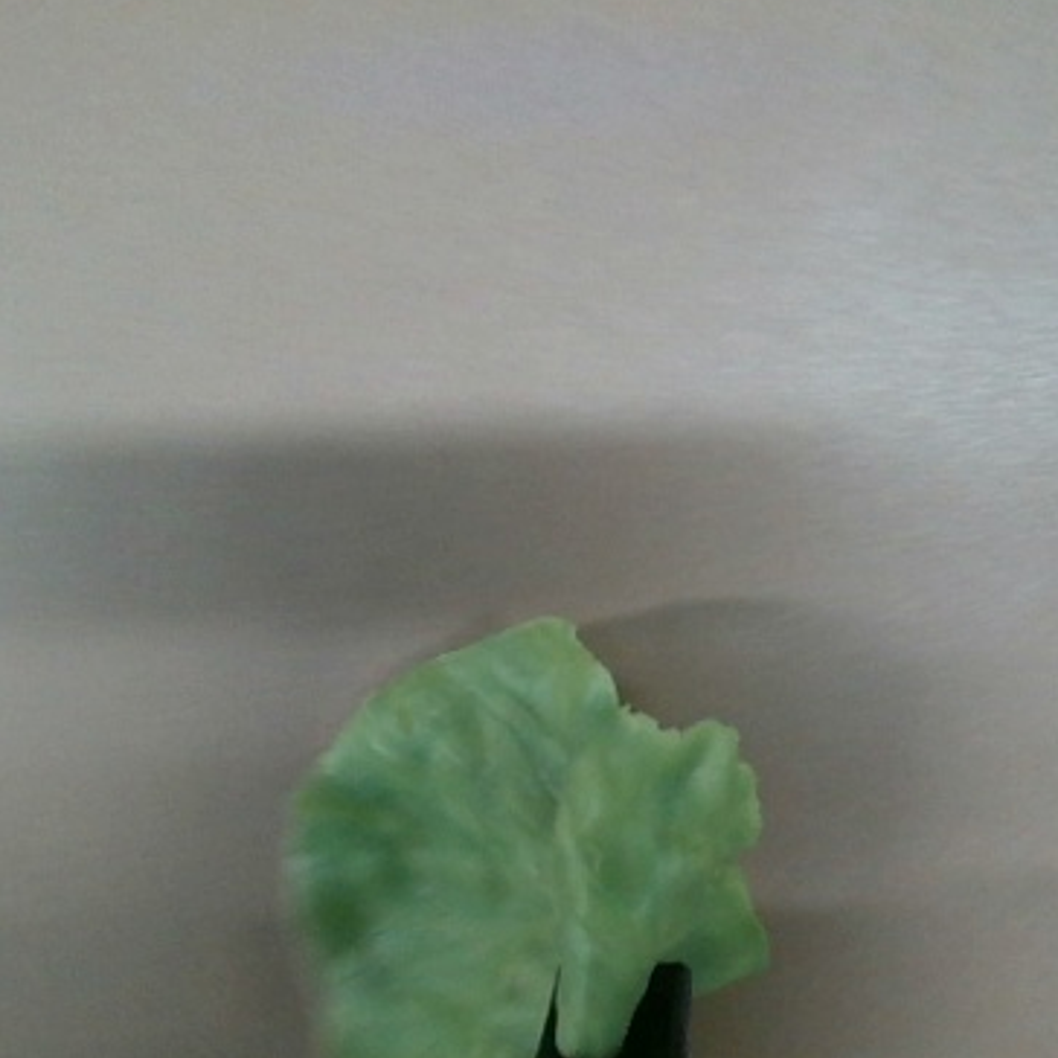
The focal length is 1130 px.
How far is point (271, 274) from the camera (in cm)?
16.8
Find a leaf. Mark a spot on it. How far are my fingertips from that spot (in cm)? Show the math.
Where the fingertips would meet: pixel (625, 1018), depth ≈ 16.4 cm
Leaf: pixel (475, 882), depth ≈ 17.1 cm
Forward = object depth - fingertip depth = 17.1 - 16.4 = 0.7 cm
Right of the fingertips ≈ -2.3 cm
Down from the fingertips ≈ -1.8 cm
Total distance = √(forward² + right² + down²) = √(0.7² + (-2.3)² + (-1.8)²) = 3.0 cm
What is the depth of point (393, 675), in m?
0.176
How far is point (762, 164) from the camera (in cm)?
16.6
